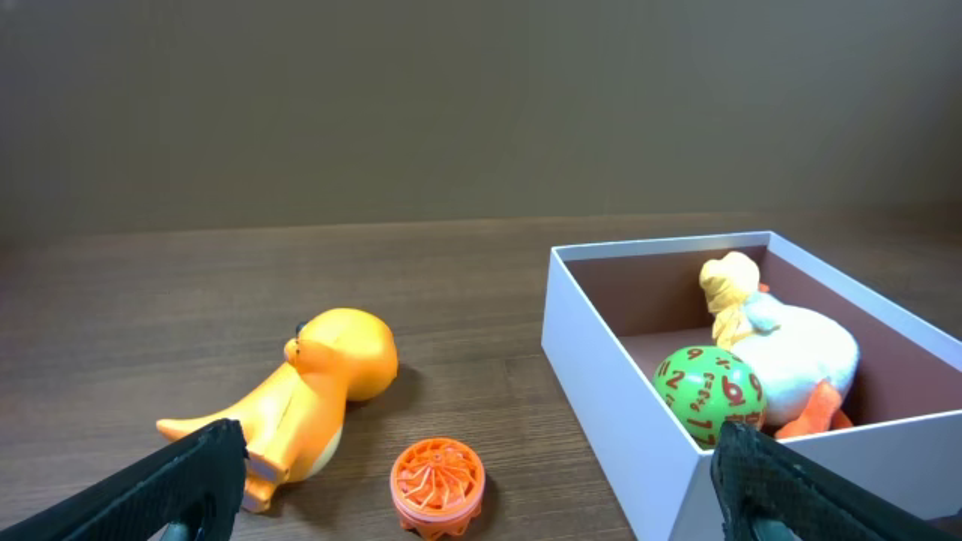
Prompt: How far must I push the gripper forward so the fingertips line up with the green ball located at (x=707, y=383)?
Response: 15.3 cm ahead.

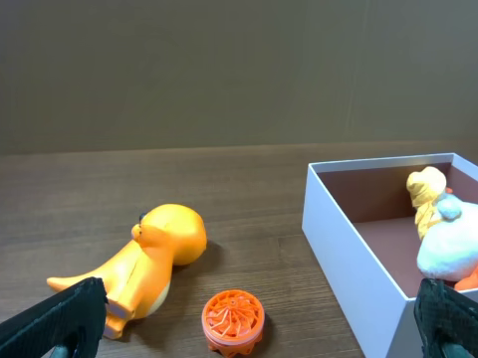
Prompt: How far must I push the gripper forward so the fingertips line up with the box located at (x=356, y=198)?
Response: 27.6 cm ahead.

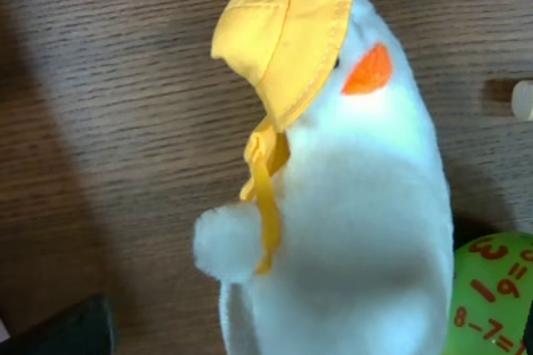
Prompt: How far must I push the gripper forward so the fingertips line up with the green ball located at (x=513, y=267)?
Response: 3.9 cm ahead.

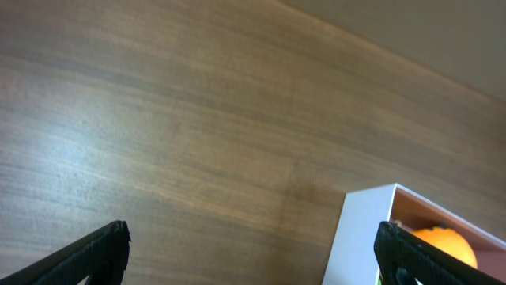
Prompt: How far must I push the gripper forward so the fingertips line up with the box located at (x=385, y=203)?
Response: 15.6 cm ahead.

